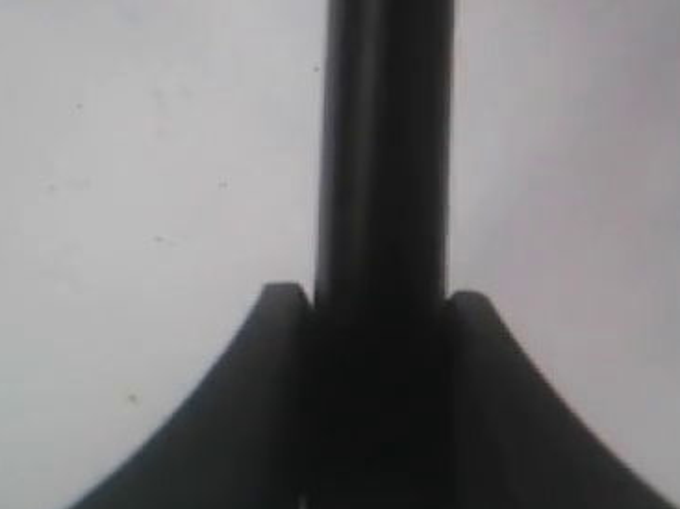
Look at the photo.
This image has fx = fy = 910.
(1) How far is the knife located at (384, 41) to the spot at (228, 471)?
(A) 5.0cm
(B) 3.0cm
(C) 8.6cm
(D) 1.7cm
Solution: A
(2) If I'm looking through this camera, how far away is the knife located at (384, 41)?
(A) 16.0cm
(B) 10.3cm
Solution: B
(3) What's the distance from my viewpoint to the spot at (654, 406)?
(A) 9.8cm
(B) 18.9cm
Solution: B
(4) I need to know: is the spot at (228, 471) over 5.7cm from the camera?
(A) No
(B) Yes
Solution: B
